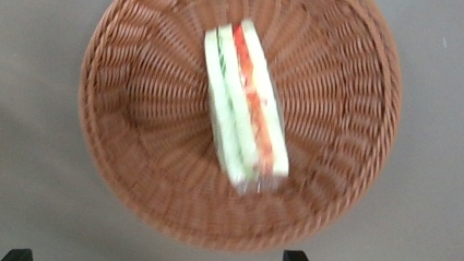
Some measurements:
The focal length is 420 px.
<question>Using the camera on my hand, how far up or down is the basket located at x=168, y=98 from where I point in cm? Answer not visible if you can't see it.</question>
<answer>Estimate: 3.0 centimetres up.</answer>
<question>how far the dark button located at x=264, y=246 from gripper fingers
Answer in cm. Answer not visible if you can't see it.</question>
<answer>not visible</answer>
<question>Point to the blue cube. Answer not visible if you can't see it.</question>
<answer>not visible</answer>
